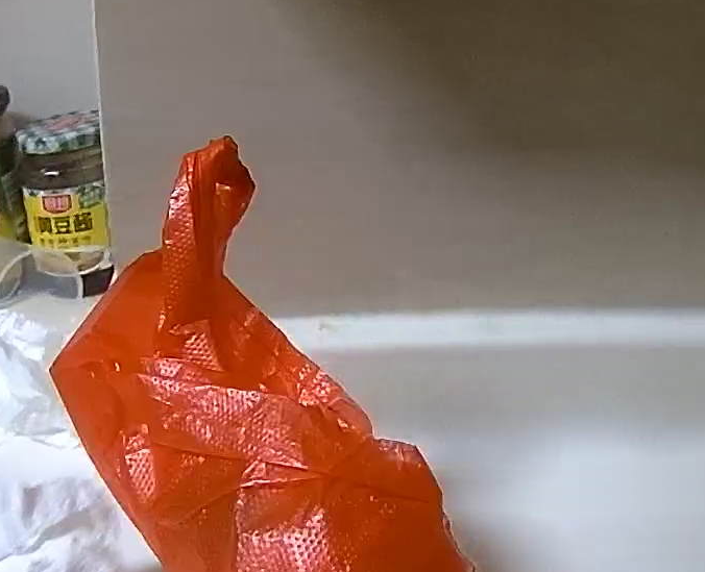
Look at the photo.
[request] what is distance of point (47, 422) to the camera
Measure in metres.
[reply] 0.312 m
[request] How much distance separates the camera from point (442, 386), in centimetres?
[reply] 30.2 cm
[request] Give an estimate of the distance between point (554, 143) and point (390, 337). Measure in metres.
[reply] 0.096 m
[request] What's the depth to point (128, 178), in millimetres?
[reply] 266 mm
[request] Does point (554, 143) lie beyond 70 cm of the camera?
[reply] no
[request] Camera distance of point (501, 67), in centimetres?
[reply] 26.5 cm
